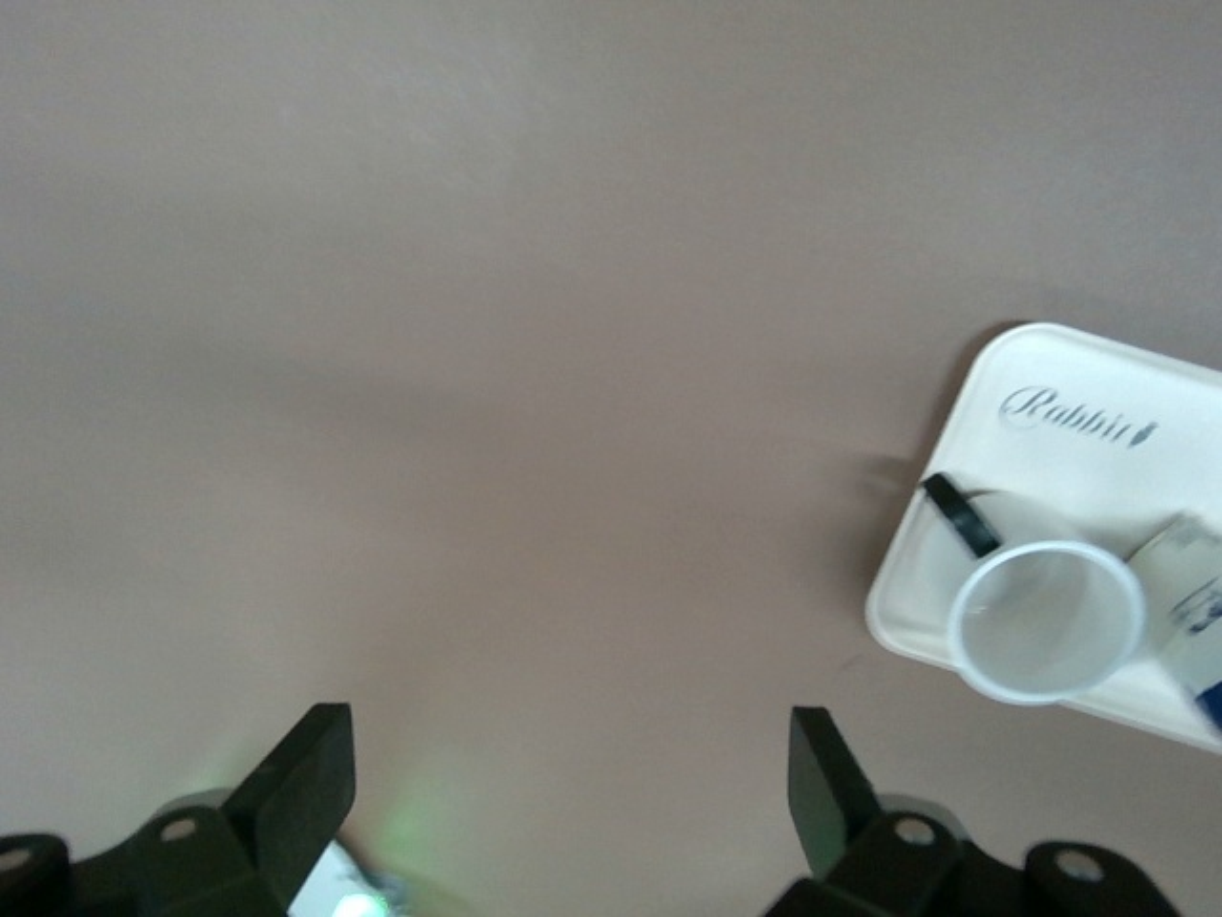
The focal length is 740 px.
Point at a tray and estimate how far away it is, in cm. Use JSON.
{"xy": [1070, 411], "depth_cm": 42.7}
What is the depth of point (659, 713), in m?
0.528
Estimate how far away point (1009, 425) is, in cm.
43.3
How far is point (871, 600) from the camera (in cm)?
47.0
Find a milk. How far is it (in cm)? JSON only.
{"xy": [1194, 602], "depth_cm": 39.4}
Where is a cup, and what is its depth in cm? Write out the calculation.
Location: (1045, 619)
Opposite edges: (1030, 499), (1048, 702)
Apparent size = sqrt((1048 - 1030)**2 + (702 - 499)**2) = 204 px
True size ~ 11.5 cm
Distance = focal length * true size / apparent size = 740 * 11.5 / 204 = 41.7 cm
